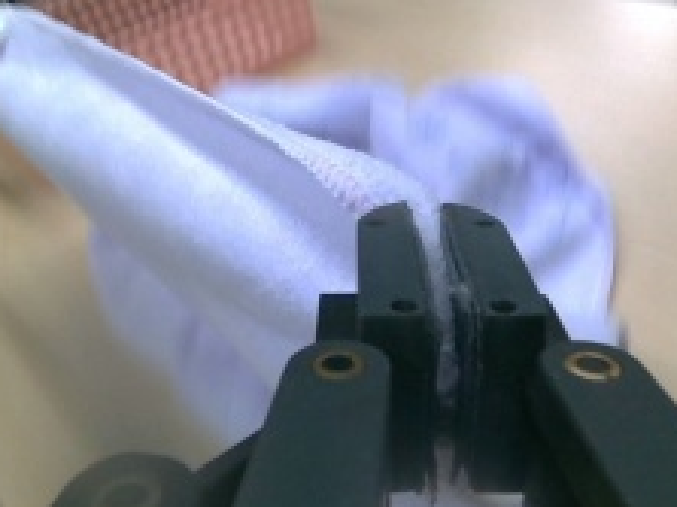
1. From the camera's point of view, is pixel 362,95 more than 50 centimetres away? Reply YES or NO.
NO
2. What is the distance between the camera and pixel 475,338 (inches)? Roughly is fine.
3 inches or so.
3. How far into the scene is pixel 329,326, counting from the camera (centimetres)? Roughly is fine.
Approximately 9 centimetres.
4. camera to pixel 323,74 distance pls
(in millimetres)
Pixel 323,74 sits about 600 millimetres away.
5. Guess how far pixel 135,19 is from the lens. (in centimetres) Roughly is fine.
Around 69 centimetres.
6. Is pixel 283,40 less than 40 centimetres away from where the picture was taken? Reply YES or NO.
NO
